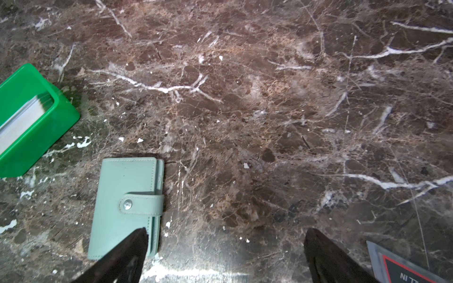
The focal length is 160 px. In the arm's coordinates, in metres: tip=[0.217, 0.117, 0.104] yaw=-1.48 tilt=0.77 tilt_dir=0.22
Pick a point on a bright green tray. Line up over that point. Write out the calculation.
Bright green tray: at (41, 132)
Where the gripper would land: (232, 218)
Gap right in the image ≈ -0.245 m
Gap up in the image ≈ 0.099 m
Image right, in the arm's axes = (cos(yaw), sin(yaw)) = (cos(-1.48), sin(-1.48)) = (0.091, -0.996)
Image up, in the arm's axes = (-sin(yaw), cos(yaw)) = (0.996, 0.091)
Move = gap right · image right + gap up · image up = -0.245 · (0.091, -0.996) + 0.099 · (0.996, 0.091) = (0.076, 0.253) m
Target = tip + move = (0.217, 0.117) + (0.076, 0.253) = (0.293, 0.370) m
Distance to move = √(0.076² + 0.253²) = 0.264 m
Lined up to begin with (within 0.02 m)? 0.264 ≥ 0.02, so no
